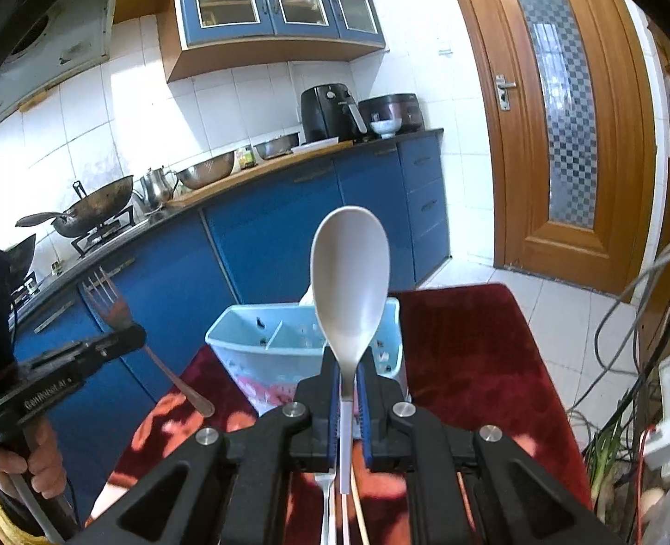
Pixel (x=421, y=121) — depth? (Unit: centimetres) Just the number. 128.5
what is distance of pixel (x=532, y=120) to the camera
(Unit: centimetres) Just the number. 92.8
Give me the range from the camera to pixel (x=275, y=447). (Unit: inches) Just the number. 2.4
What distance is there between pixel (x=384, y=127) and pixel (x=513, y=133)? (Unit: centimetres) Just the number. 62.8
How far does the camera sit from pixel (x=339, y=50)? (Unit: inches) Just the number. 46.1
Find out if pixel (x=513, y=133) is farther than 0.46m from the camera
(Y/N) Y.
